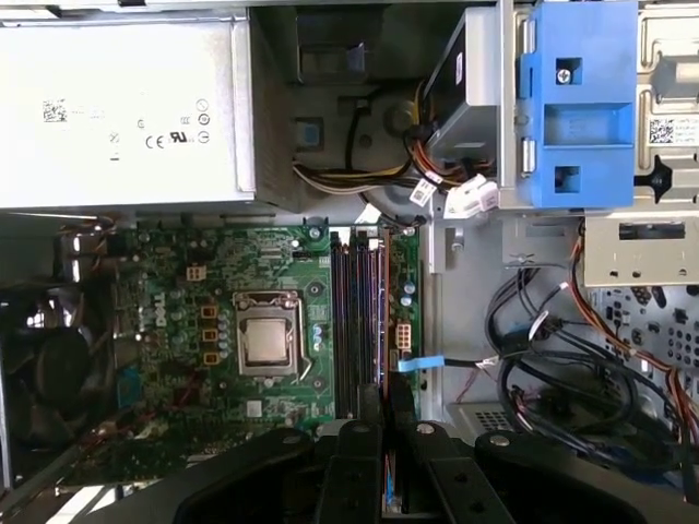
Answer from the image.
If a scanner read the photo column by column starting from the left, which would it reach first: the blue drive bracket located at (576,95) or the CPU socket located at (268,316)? the CPU socket
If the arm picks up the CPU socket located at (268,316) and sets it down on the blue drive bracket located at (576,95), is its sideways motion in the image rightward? yes
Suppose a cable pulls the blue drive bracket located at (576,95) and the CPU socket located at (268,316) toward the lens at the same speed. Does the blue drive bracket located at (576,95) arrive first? yes
